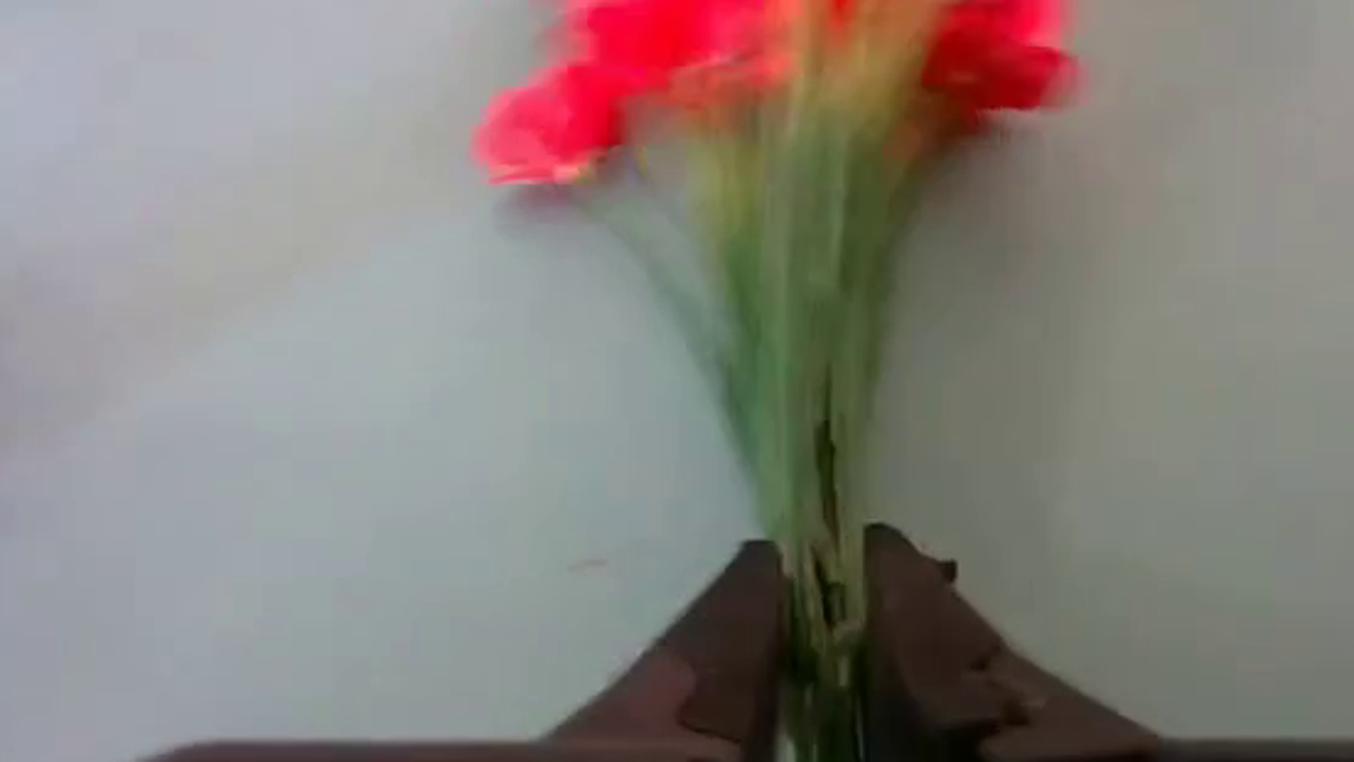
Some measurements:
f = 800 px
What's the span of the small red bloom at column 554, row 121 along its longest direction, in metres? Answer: 0.031
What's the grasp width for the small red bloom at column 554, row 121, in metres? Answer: 0.021
